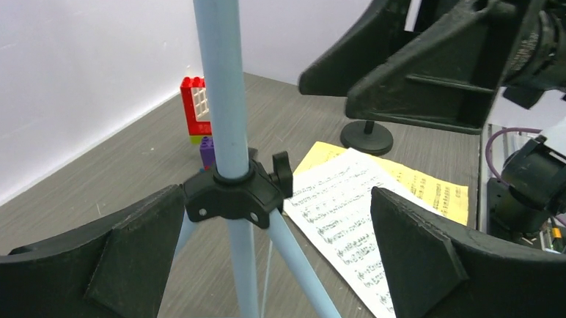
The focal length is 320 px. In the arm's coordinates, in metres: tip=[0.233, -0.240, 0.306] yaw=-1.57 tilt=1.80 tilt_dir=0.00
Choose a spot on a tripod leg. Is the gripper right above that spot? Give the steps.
Tripod leg: at (281, 235)
Going straight down, the gripper lands: below the image
Error right in the image ≈ 0.002 m
Error up in the image ≈ 0.018 m
Image right, in the arm's axes = (cos(yaw), sin(yaw)) = (cos(-1.57), sin(-1.57)) = (0.001, -1.000)
Image up, in the arm's axes = (-sin(yaw), cos(yaw)) = (1.000, 0.001)
Move = error right × image right + error up × image up = 0.002 × (0.001, -1.000) + 0.018 × (1.000, 0.001) = (0.018, -0.002) m
New position = tip + move = (0.233, -0.240) + (0.018, -0.002) = (0.251, -0.242) m
Length of the move = √(0.018² + (-0.002)²) = 0.018 m
Lined up (within 0.02 m)? 0.018 < 0.02, so yes
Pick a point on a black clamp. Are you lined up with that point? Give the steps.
Black clamp: at (242, 198)
Going straight down, the gripper lands: below the image
Error right in the image ≈ -0.021 m
Error up in the image ≈ 0.025 m
Image right, in the arm's axes = (cos(yaw), sin(yaw)) = (cos(-1.57), sin(-1.57)) = (0.001, -1.000)
Image up, in the arm's axes = (-sin(yaw), cos(yaw)) = (1.000, 0.001)
Move = error right × image right + error up × image up = -0.021 × (0.001, -1.000) + 0.025 × (1.000, 0.001) = (0.025, 0.021) m
New position = tip + move = (0.233, -0.240) + (0.025, 0.021) = (0.258, -0.219) m
Length of the move = √(0.025² + 0.021²) = 0.033 m
Lined up (within 0.02 m)? 0.033 ≥ 0.02, so no
